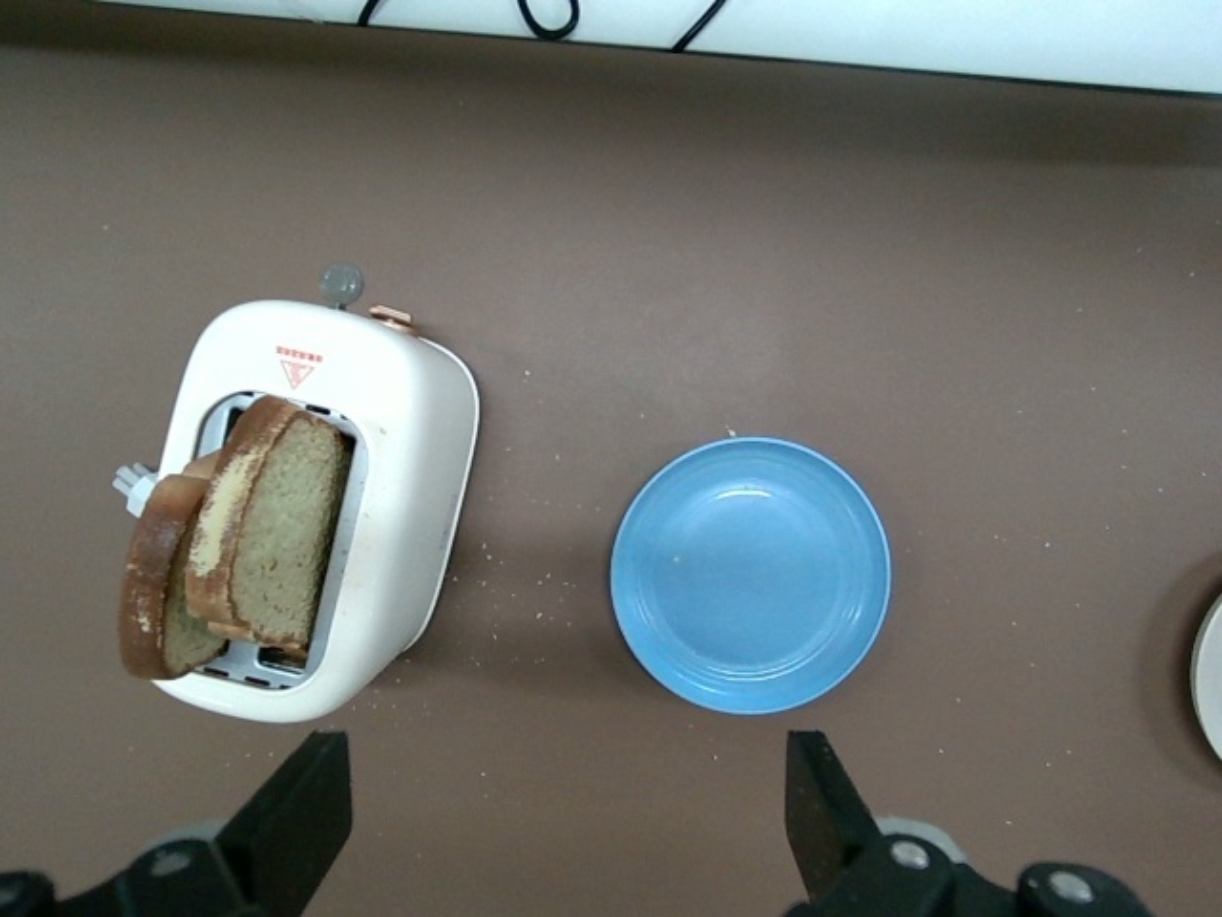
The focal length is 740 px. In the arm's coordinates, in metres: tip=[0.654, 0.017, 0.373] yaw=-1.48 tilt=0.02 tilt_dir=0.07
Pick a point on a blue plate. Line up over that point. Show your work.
Blue plate: at (749, 558)
Where the gripper would land: (604, 515)
Error right in the image ~ 0.105 m
Error up in the image ~ -0.034 m
Image right, in the arm's axes = (cos(yaw), sin(yaw)) = (cos(-1.48), sin(-1.48)) = (0.091, -0.996)
Image up, in the arm's axes = (-sin(yaw), cos(yaw)) = (0.996, 0.091)
Move = error right * image right + error up * image up = 0.105 * (0.091, -0.996) + (-0.034) * (0.996, 0.091) = (-0.024, -0.108) m
Target = tip + move = (0.654, 0.017) + (-0.024, -0.108) = (0.630, -0.091) m
Length of the move = sqrt((-0.024)**2 + (-0.108)**2) = 0.111 m
Lined up already (within 0.02 m)? 0.111 >= 0.02, so no
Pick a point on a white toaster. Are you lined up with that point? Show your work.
White toaster: at (384, 383)
Where the gripper would land: (604, 515)
Error right in the image ~ -0.108 m
Error up in the image ~ 0.091 m
Image right, in the arm's axes = (cos(yaw), sin(yaw)) = (cos(-1.48), sin(-1.48)) = (0.091, -0.996)
Image up, in the arm's axes = (-sin(yaw), cos(yaw)) = (0.996, 0.091)
Move = error right * image right + error up * image up = -0.108 * (0.091, -0.996) + 0.091 * (0.996, 0.091) = (0.081, 0.116) m
Target = tip + move = (0.654, 0.017) + (0.081, 0.116) = (0.735, 0.133) m
Length of the move = sqrt(0.081**2 + 0.116**2) = 0.141 m
Lined up (within 0.02 m)? 0.141 >= 0.02, so no
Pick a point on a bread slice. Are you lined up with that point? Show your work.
Bread slice: at (260, 543)
Where the gripper would land: (604, 515)
Error right in the image ~ -0.143 m
Error up in the image ~ 0.021 m (as if seen from straight overhead; perspective puts the point's pixel below the landing spot)
Image right, in the arm's axes = (cos(yaw), sin(yaw)) = (cos(-1.48), sin(-1.48)) = (0.091, -0.996)
Image up, in the arm's axes = (-sin(yaw), cos(yaw)) = (0.996, 0.091)
Move = error right * image right + error up * image up = -0.143 * (0.091, -0.996) + 0.021 * (0.996, 0.091) = (0.008, 0.144) m
Target = tip + move = (0.654, 0.017) + (0.008, 0.144) = (0.662, 0.161) m
Length of the move = sqrt(0.008**2 + 0.144**2) = 0.144 m
Lined up (within 0.02 m)? 0.144 >= 0.02, so no
